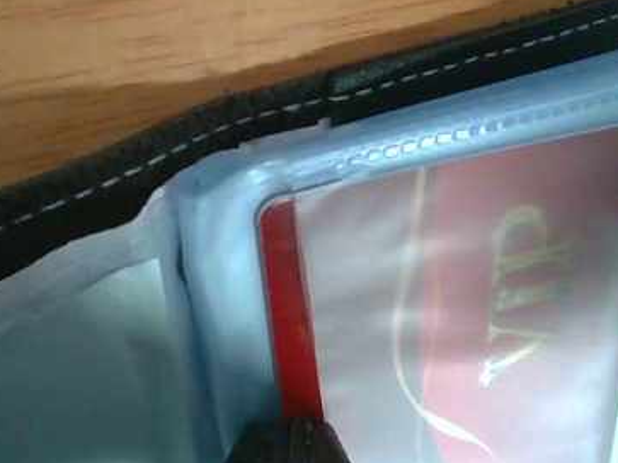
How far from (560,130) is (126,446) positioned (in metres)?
0.07

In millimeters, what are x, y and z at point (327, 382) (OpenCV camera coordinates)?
(2, 20, 87)

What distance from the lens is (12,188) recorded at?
67 mm

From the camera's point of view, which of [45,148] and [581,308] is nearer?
[45,148]

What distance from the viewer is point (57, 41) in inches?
2.51

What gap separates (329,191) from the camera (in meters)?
0.07

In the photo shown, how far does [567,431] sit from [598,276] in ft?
0.09

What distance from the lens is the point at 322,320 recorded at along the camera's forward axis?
3.25 inches

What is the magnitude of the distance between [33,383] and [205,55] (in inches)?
1.59

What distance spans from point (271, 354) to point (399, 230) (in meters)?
0.02

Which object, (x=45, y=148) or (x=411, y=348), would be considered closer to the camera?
(x=45, y=148)

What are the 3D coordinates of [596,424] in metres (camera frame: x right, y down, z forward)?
(0.046, 0.031, 0.108)

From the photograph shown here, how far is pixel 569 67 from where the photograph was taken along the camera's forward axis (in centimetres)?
8.7

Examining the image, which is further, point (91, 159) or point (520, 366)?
point (520, 366)

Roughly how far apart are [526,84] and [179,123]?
0.139 feet

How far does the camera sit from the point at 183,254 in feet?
0.24

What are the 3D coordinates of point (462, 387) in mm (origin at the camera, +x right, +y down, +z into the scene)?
(22, 22, 96)

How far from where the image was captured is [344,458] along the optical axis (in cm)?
8.0

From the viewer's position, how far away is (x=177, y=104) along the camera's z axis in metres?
0.07

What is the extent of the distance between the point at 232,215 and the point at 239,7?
0.02 m

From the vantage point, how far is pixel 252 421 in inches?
3.43
